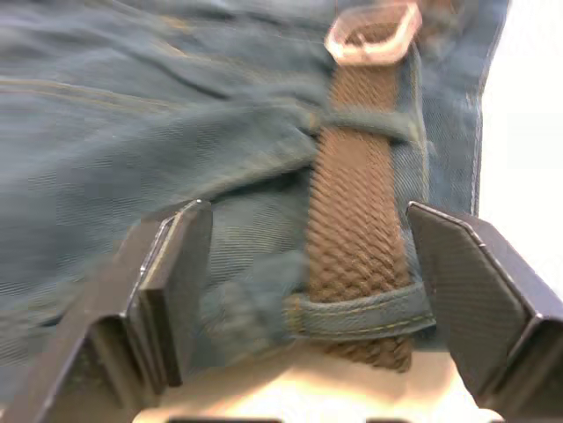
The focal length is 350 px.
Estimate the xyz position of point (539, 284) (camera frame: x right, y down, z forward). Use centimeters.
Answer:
(4.8, 1.4, 6.2)

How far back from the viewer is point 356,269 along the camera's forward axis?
115 mm

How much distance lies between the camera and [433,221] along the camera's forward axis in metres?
0.09

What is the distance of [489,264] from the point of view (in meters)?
0.07

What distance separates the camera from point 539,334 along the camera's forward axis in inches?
2.28

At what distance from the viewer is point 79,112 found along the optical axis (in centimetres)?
19.5

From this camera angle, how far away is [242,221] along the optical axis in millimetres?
140

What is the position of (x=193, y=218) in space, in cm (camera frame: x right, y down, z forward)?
(-2.0, 0.2, 8.1)

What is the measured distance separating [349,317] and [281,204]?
0.06 metres

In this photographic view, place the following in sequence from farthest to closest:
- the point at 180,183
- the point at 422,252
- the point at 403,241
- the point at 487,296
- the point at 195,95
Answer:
the point at 195,95
the point at 180,183
the point at 403,241
the point at 422,252
the point at 487,296

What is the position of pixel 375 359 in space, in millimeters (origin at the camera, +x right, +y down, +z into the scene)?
(32, 51, 115)

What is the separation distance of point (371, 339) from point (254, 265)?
47mm

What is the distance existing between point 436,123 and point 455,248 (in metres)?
0.13

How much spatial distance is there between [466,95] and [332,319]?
0.17 metres

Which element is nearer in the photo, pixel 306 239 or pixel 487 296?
pixel 487 296

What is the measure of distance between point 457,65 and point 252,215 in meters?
0.18

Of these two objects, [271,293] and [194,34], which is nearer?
[271,293]

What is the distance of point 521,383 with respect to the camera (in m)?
0.06

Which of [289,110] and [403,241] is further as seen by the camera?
[289,110]

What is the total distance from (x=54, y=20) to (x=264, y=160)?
0.727ft

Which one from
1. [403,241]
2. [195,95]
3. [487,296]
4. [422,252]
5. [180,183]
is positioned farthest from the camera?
[195,95]

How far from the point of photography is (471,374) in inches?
2.84

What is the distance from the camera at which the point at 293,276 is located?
0.12 metres
